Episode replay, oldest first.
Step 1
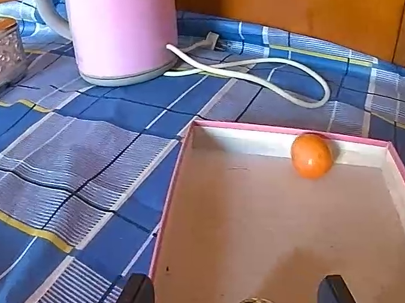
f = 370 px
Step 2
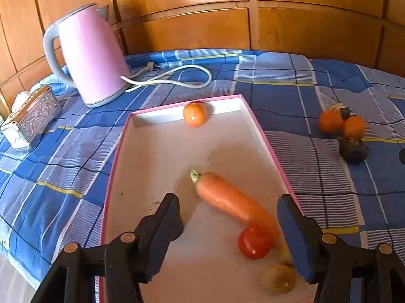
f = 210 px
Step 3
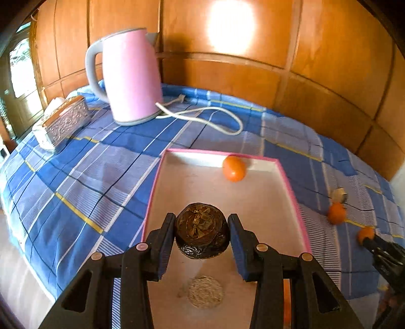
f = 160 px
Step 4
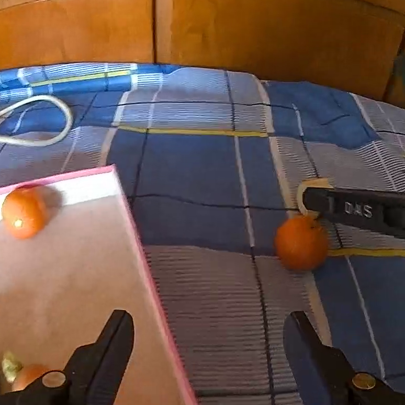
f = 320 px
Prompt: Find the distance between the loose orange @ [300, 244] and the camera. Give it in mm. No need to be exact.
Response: 219

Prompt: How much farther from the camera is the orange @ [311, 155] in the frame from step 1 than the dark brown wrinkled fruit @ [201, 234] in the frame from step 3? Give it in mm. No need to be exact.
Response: 207

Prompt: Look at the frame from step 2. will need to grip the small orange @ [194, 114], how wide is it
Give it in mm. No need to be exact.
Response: 36

